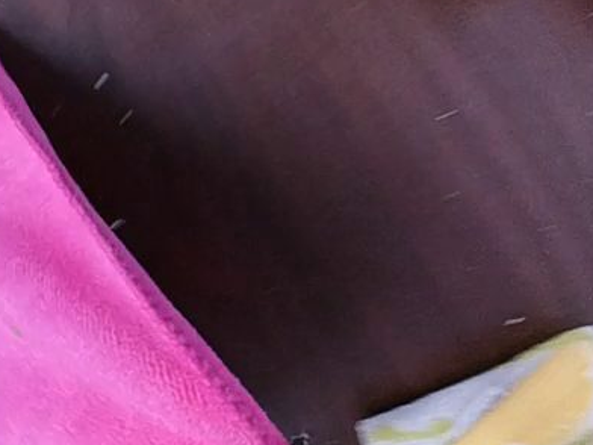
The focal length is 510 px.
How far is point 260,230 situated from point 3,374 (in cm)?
12.8

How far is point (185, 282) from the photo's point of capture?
0.226 meters

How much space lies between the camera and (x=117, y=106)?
222 millimetres

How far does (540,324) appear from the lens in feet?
0.791

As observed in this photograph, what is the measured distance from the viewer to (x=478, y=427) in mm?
200

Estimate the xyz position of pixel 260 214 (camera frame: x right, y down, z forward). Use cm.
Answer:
(-1.6, -0.4, 22.8)

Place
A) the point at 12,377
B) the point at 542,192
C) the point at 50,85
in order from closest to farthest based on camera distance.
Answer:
the point at 12,377
the point at 50,85
the point at 542,192

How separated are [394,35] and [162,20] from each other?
4.36 inches

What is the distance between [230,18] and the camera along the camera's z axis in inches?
8.89

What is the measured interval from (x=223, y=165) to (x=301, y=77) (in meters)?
0.054

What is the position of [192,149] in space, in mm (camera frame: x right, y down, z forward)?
(-46, -33, 225)

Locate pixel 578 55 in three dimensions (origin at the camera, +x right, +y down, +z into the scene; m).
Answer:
(0.156, -0.090, 0.242)

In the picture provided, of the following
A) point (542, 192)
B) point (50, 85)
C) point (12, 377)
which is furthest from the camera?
point (542, 192)

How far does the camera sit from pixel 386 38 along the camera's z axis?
232mm

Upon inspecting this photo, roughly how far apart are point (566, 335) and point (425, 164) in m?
0.112

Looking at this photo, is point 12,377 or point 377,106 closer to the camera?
point 12,377

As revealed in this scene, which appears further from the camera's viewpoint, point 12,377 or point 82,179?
point 82,179

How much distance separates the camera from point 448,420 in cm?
20.9

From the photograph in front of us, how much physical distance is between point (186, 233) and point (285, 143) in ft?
0.197

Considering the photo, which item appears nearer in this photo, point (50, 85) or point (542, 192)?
point (50, 85)

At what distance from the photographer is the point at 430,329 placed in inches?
9.28

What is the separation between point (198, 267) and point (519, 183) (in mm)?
160

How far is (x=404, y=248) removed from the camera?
9.22 inches
